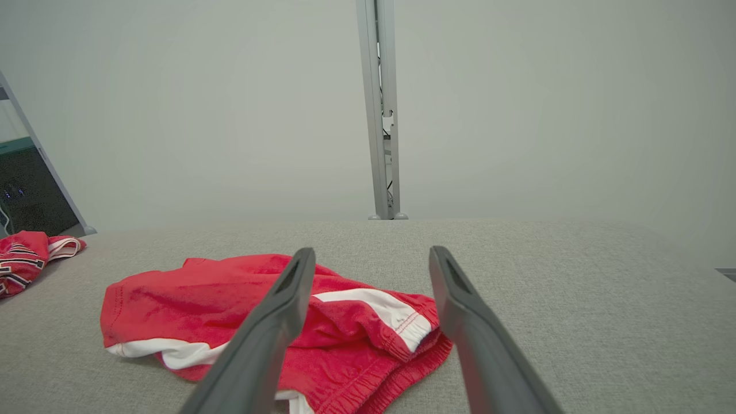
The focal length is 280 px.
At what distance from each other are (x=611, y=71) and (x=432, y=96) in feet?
1.175

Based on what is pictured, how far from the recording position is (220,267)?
25.9 cm

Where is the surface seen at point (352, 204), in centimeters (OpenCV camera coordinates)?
(-4.1, -7.0, 76.8)

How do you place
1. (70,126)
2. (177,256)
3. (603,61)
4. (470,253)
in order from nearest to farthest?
(470,253), (177,256), (603,61), (70,126)

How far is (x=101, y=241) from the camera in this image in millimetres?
500

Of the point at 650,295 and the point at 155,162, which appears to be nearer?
the point at 650,295

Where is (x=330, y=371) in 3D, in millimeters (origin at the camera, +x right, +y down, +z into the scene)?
(-24, 95, 190)

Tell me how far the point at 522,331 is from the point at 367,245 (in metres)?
0.207

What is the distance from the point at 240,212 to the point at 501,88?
0.734 metres

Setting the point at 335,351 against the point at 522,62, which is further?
the point at 522,62

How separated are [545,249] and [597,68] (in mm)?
475

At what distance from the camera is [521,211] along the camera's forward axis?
0.713m

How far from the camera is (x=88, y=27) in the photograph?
24.51 inches

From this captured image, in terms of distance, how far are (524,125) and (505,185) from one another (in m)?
0.142

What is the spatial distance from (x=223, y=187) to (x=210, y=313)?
634 mm

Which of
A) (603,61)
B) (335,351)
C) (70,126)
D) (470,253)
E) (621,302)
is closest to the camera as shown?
(335,351)

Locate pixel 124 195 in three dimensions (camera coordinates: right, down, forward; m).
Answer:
(-0.729, -0.106, 0.836)

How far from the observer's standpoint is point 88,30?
626mm

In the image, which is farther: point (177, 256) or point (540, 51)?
point (540, 51)

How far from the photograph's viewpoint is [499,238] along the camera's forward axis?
377 mm

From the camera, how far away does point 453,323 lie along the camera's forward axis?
0.081 meters

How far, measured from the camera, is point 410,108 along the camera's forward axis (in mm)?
640

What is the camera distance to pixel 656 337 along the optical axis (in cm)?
22.0
